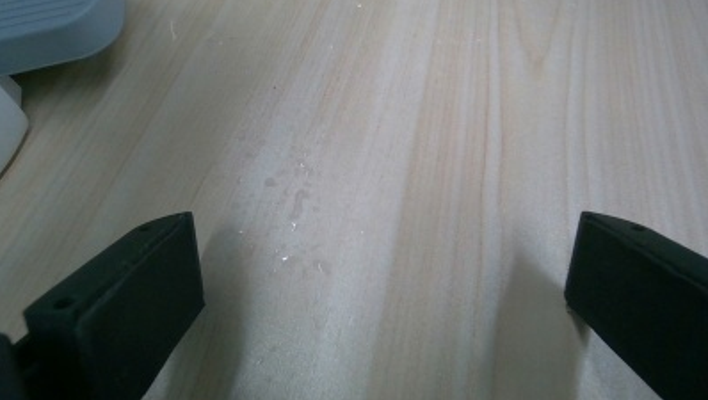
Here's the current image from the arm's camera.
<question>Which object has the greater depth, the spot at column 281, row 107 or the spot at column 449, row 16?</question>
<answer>The spot at column 449, row 16</answer>
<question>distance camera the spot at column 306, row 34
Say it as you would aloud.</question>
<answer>Fourteen centimetres</answer>
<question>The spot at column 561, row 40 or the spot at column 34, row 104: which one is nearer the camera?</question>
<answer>The spot at column 34, row 104</answer>
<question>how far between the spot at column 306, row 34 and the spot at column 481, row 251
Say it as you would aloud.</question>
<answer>Ten centimetres</answer>
